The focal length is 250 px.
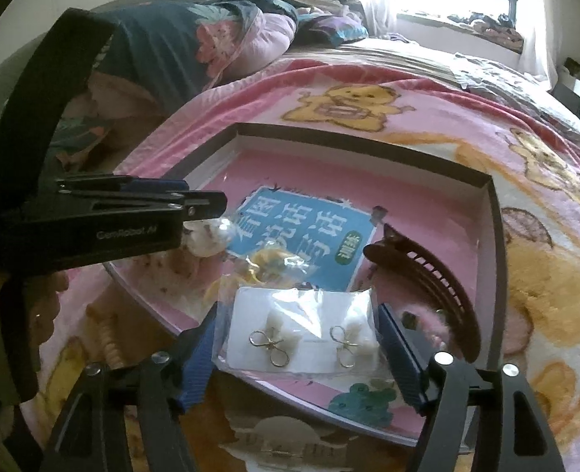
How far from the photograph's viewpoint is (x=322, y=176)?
25.1cm

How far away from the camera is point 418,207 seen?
0.206 metres

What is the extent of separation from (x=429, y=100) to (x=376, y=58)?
48.2 centimetres

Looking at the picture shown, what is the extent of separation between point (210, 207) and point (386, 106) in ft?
1.174

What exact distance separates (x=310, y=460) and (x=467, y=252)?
18.6 cm

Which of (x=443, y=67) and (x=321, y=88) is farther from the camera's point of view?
(x=443, y=67)

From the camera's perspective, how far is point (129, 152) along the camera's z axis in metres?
0.427

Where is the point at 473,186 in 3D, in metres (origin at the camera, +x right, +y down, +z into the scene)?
(0.173, -0.049, 0.190)

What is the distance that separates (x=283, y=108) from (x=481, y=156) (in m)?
0.316

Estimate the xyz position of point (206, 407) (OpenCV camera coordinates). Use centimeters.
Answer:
(-5.3, 10.4, 12.3)

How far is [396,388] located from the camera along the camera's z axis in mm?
117

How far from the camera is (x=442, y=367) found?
6.0 centimetres

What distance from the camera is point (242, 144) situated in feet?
0.997

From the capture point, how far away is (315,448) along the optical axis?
103 millimetres

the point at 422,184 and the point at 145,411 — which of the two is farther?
the point at 422,184

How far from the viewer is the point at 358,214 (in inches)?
8.18

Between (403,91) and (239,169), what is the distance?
371 mm

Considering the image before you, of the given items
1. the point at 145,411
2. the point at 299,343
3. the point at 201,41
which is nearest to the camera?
the point at 145,411

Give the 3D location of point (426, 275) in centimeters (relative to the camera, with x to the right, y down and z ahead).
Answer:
(8.5, 2.4, 14.1)

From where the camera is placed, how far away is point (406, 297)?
0.152 m

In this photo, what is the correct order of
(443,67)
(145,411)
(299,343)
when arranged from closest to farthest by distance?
(145,411)
(299,343)
(443,67)

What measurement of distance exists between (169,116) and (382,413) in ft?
1.664

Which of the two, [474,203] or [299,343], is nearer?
[299,343]
